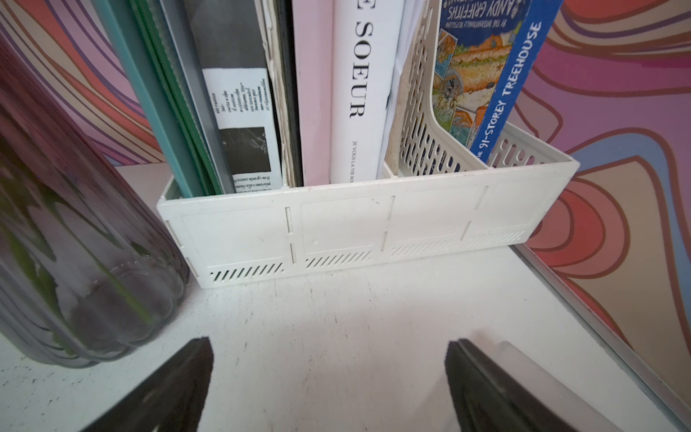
Question: Along the optical axis, what's the offset from the spot at pixel (451, 351) to the spot at pixel (159, 269)?
Answer: 7.7 cm

Question: Between the spot at pixel (267, 120) and the spot at pixel (618, 260), what's closest to the camera?
Answer: The spot at pixel (267, 120)

Question: Work out how far the spot at pixel (100, 172) is from the camera's viewpoint.
Answer: 13.6 cm

Question: Let me check the distance from the spot at pixel (267, 120) to the spot at pixel (100, 172).
Answer: 10.0 cm

Question: Please compute the straight-line distance between the spot at pixel (548, 201) and the spot at pixel (451, 351).
Answer: 21.1 cm

Question: Please report the distance between the lens and the spot at pixel (351, 295).
Answer: 21.4 cm

Question: I need the actual distance from the spot at pixel (618, 260) to the spot at pixel (351, 295), not the on-screen one.
Answer: 25.1 cm

